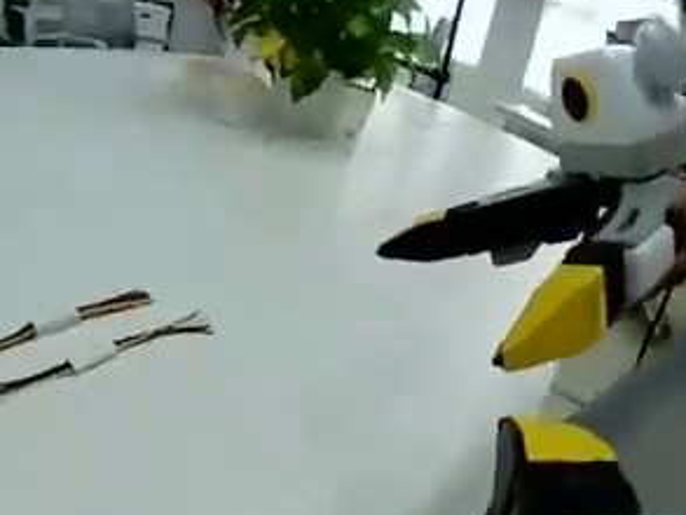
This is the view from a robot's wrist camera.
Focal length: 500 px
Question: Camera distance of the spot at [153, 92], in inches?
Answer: 32.7

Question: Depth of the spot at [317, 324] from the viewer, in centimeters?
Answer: 38.9

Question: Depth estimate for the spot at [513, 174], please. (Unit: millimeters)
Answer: 1135

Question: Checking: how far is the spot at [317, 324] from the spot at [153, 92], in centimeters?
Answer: 65.5

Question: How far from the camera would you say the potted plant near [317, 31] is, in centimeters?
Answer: 74.7

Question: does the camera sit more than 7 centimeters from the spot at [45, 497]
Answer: yes

